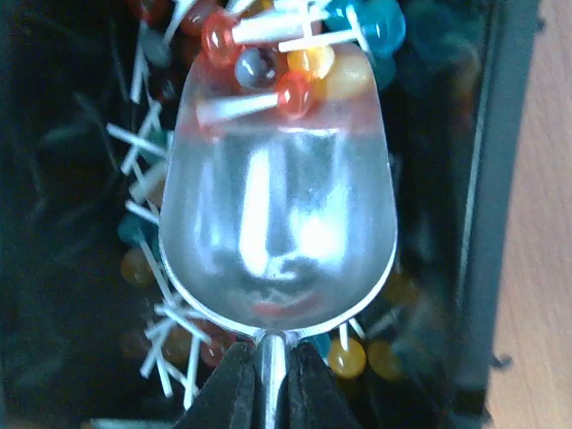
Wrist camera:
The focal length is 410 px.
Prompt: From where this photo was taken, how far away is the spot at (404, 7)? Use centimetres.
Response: 13.5

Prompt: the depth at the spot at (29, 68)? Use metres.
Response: 0.096

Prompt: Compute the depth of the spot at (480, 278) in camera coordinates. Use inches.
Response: 3.6

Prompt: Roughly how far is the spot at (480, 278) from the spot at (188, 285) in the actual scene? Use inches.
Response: 2.7

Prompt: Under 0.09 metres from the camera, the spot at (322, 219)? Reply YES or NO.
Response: NO.

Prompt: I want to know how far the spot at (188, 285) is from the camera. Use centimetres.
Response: 9.7

